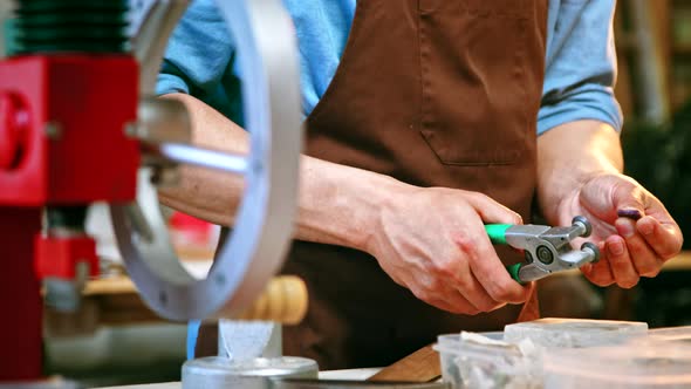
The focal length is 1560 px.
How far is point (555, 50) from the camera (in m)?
1.80
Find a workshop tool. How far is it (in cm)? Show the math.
Pixel: (545, 247)
Opposite edges: (490, 239), (599, 250)
Span in the image = √((599 − 490)² + (250 − 239)²) = 110 px
True span ≈ 9.8 cm
Depth = focal length × true span / span in the image = 1560 × 9.8 / 110 = 139.0 cm
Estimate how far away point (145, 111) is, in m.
1.04
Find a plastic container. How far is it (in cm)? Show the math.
Pixel: (574, 332)
Opposite edges: (504, 333), (647, 332)
Span in the image = √((647 − 504)² + (333 − 332)²) = 143 px
True span ≈ 12.3 cm
Depth = focal length × true span / span in the image = 1560 × 12.3 / 143 = 134.2 cm
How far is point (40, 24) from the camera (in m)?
1.03
